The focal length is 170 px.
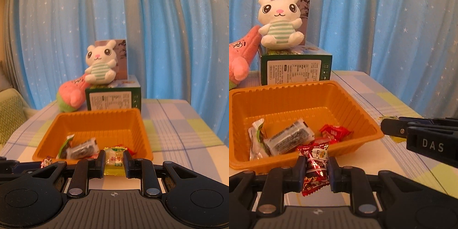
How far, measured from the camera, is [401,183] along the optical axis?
0.08m

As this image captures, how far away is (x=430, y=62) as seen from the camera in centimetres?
91.4

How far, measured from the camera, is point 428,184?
1.009 feet

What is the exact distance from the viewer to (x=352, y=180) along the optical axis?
0.09 meters

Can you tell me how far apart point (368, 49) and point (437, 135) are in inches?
28.14

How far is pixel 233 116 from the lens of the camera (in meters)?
0.26

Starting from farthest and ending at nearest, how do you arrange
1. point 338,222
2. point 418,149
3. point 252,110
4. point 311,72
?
point 311,72 > point 252,110 > point 418,149 > point 338,222

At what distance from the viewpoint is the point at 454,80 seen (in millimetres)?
956

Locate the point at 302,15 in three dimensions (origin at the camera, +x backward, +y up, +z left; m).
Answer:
(-0.481, 0.327, 0.123)

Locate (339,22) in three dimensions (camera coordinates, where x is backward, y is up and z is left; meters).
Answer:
(-0.748, 0.449, 0.006)

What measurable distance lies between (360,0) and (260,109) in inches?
25.60

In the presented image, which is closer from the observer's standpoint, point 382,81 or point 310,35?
point 310,35

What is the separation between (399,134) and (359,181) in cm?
10.8

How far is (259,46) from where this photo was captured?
0.47m

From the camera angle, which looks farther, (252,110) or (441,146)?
(252,110)

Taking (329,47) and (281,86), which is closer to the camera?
(281,86)

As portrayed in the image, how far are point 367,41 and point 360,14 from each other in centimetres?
13.8

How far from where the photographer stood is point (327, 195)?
250 mm

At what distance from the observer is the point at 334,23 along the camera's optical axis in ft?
2.43

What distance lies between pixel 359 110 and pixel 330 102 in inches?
4.14

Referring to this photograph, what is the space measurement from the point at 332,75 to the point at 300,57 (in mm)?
270

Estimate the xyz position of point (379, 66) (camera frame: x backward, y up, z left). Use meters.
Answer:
(-0.904, 0.261, -0.202)

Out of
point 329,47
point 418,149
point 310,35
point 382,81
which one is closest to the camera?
point 418,149
